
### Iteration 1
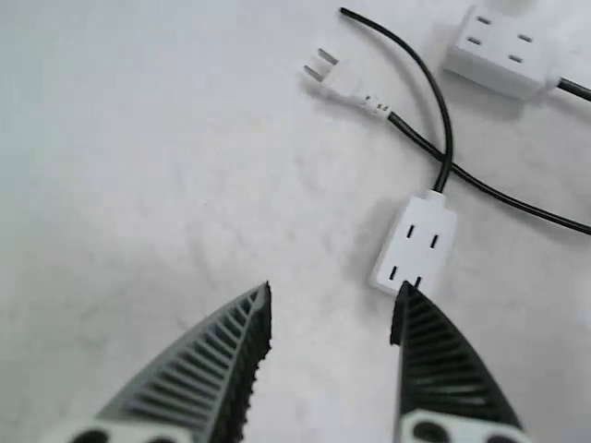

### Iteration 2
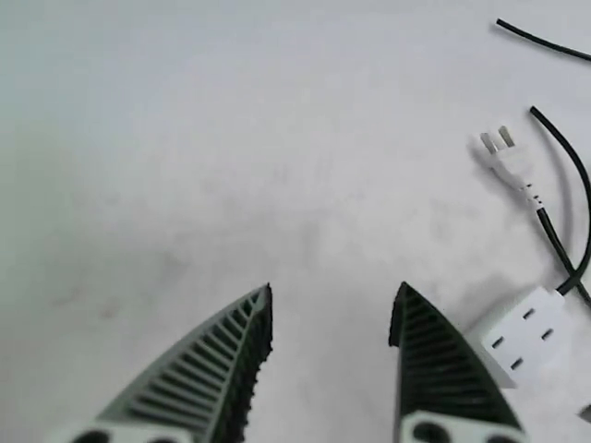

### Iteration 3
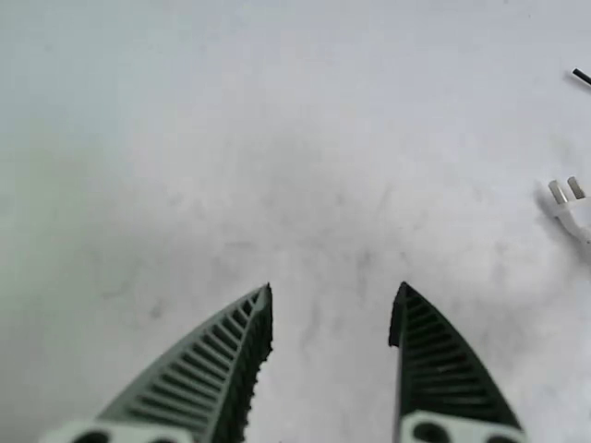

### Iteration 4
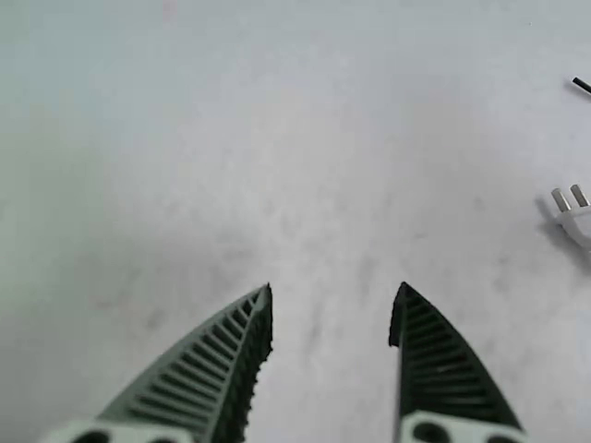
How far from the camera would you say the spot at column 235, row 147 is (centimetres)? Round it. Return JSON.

{"estimate_cm": 21}

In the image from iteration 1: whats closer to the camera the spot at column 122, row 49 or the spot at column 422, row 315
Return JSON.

{"estimate": "spot at column 422, row 315"}

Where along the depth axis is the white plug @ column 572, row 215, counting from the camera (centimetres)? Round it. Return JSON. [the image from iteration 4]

{"estimate_cm": 21}

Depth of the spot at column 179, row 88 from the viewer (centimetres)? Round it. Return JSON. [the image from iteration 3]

{"estimate_cm": 22}

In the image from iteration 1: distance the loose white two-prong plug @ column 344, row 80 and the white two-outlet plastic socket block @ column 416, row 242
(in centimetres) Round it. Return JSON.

{"estimate_cm": 8}

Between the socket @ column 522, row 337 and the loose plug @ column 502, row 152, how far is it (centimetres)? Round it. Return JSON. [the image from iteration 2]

{"estimate_cm": 9}

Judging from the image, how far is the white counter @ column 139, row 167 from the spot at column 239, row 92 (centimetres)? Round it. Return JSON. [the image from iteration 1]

{"estimate_cm": 6}

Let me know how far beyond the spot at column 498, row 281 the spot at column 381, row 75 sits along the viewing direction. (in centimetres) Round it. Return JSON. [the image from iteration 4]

{"estimate_cm": 3}

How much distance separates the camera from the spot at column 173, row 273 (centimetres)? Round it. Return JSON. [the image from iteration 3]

{"estimate_cm": 19}

